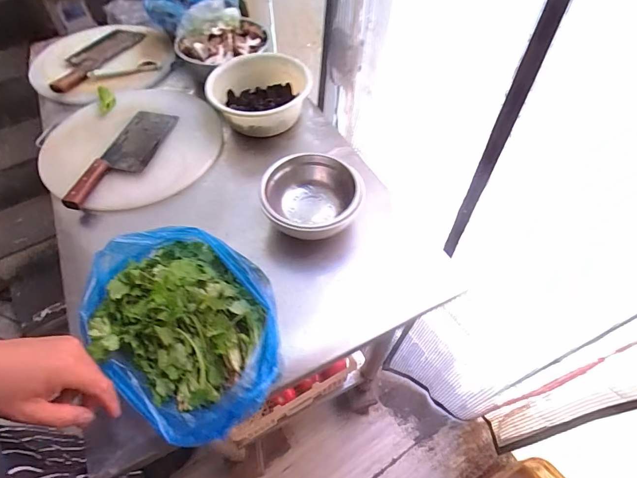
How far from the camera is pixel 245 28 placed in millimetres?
934

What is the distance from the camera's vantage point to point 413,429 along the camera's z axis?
1.271 meters

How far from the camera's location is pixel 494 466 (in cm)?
119.3

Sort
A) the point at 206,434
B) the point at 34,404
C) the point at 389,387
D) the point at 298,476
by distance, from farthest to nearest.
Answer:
the point at 389,387, the point at 298,476, the point at 206,434, the point at 34,404

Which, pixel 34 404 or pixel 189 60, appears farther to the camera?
pixel 189 60

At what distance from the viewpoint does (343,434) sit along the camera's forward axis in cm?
126.1

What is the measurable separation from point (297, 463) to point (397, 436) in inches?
13.97

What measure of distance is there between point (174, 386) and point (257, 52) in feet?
2.593

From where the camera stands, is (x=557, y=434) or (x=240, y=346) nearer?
(x=240, y=346)

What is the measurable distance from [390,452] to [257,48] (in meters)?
1.306

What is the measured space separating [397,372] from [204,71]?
1.164 metres

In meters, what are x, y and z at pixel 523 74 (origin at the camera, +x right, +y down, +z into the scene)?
(0.341, -0.275, 0.606)

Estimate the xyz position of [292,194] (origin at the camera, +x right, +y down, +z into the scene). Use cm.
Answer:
(-4.8, -8.3, 68.0)

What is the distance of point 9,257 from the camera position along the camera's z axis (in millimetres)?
1393

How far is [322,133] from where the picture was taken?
31.92 inches

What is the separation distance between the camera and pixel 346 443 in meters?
1.244

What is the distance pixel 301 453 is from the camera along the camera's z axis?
1225 mm

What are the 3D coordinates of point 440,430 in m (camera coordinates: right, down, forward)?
(0.426, 0.668, 1.267)

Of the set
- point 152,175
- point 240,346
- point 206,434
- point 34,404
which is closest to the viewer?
point 34,404

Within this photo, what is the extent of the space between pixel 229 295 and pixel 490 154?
571 mm

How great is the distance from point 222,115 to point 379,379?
3.475 ft

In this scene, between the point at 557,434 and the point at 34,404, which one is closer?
the point at 34,404

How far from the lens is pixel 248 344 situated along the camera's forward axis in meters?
0.479
